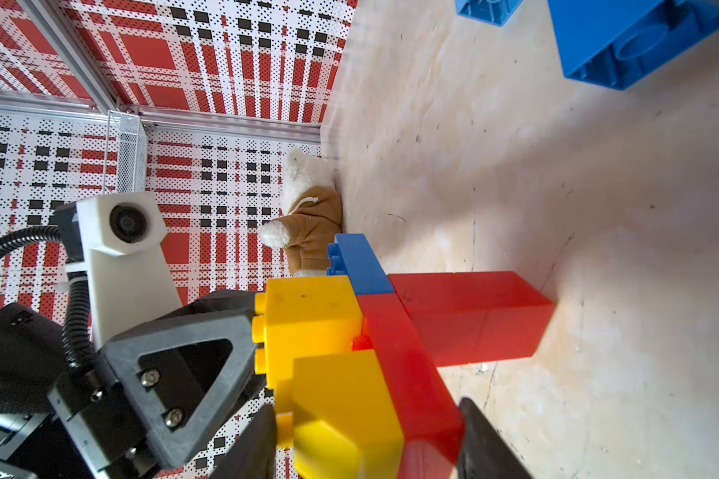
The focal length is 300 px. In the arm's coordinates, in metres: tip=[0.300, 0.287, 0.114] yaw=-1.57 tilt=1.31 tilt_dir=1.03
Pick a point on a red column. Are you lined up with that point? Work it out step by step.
Red column: pixel (472, 315)
Going straight down, the gripper lands at: (598, 387)
Gap right in the image ≈ -0.022 m
Gap up in the image ≈ 0.027 m
Image right, in the arm's axes = (cos(yaw), sin(yaw)) = (cos(-1.57), sin(-1.57)) = (0.001, -1.000)
Image up, in the arm's axes = (-sin(yaw), cos(yaw)) = (1.000, 0.001)
Move = gap right * image right + gap up * image up = -0.022 * (0.001, -1.000) + 0.027 * (1.000, 0.001) = (0.027, 0.022) m
Goal = tip + move = (0.300, 0.287) + (0.027, 0.022) = (0.327, 0.309) m
Distance to move = sqrt(0.027^2 + 0.022^2) = 0.035 m
Lined up (within 0.02 m)? 0.035 >= 0.02, so no
